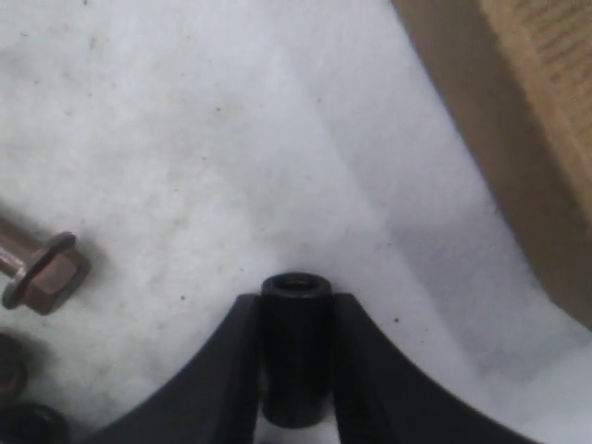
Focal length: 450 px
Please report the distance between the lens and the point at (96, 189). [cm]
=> It's about 11.1 cm away.
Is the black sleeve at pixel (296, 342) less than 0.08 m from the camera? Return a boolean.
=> False
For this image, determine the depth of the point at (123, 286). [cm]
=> About 11.6 cm.
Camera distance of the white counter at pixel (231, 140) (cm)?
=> 11.4 cm or so.
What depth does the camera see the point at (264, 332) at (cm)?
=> The depth is 10.9 cm.
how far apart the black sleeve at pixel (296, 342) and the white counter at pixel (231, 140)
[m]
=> Best guess: 0.052 m.
